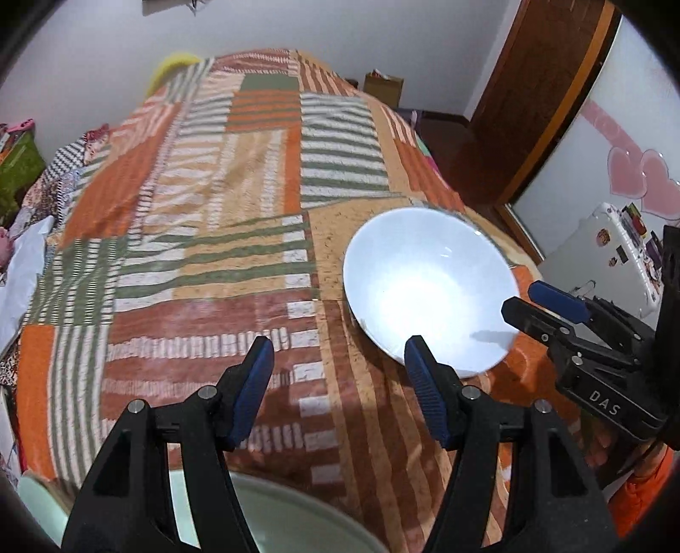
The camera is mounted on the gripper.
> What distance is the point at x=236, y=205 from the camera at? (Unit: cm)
28.1 centimeters
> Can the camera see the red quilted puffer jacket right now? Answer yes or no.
no
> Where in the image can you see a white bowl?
x=429, y=285
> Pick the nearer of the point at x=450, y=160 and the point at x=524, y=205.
the point at x=524, y=205
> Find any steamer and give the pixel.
not visible
